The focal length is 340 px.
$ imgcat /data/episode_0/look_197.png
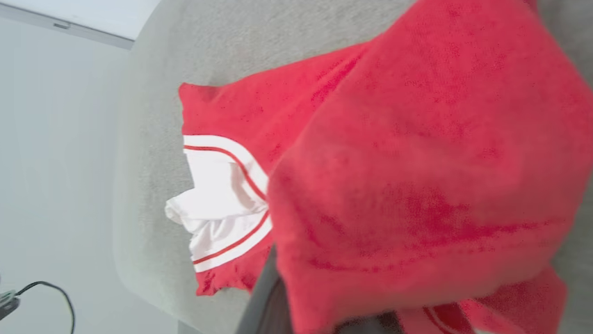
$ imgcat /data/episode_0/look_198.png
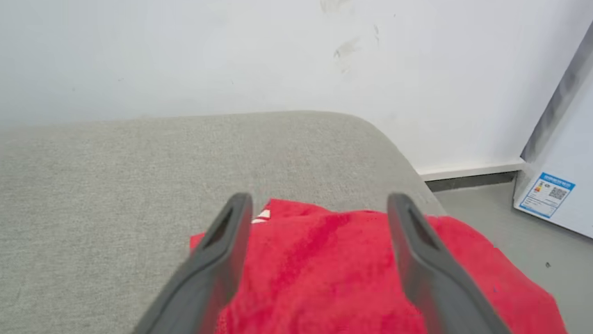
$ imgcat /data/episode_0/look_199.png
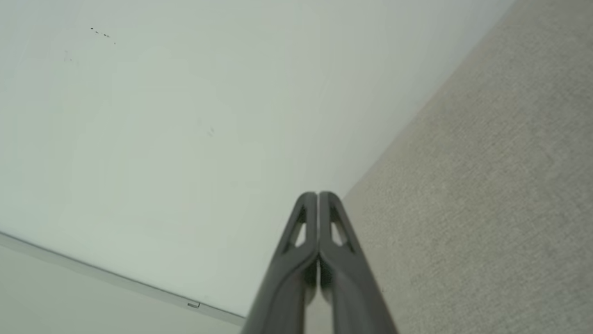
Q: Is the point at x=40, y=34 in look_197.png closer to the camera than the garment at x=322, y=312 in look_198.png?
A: No.
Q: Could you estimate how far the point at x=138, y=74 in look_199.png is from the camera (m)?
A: 0.674 m.
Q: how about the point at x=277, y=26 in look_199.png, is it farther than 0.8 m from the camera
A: No.
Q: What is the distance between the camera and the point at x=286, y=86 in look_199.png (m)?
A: 0.644 m.
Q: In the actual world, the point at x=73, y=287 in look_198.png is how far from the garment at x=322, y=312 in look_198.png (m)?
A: 0.159 m.
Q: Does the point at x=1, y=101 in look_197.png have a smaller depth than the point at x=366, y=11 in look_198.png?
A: No.
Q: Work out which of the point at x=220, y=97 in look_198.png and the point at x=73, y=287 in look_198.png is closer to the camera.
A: The point at x=73, y=287 in look_198.png.
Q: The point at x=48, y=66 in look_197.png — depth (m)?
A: 0.956 m.
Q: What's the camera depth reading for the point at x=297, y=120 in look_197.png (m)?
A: 0.228 m.
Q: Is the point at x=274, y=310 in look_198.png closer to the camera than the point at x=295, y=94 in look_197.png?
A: Yes.
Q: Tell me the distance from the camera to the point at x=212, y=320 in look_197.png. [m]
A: 0.334 m.
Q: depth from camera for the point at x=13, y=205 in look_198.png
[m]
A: 0.271 m.
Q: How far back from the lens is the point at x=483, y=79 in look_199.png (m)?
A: 0.319 m.
